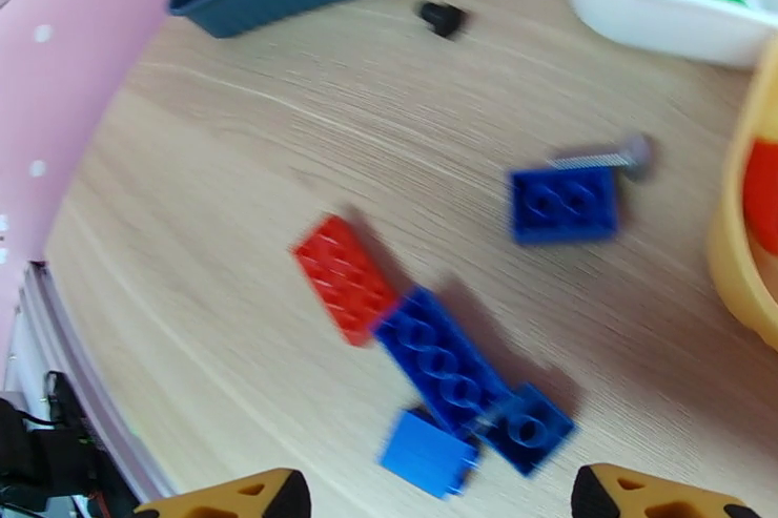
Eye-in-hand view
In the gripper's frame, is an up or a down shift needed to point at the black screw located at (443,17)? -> up
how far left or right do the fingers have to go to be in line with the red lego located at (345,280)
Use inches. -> 2 to the left
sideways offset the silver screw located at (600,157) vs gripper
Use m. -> 0.08 to the right
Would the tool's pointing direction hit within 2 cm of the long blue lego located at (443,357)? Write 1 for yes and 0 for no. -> 0
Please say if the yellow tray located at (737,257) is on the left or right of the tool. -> right
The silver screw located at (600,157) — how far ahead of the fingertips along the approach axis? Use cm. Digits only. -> 14
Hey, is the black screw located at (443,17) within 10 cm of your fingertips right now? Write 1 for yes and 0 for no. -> 0
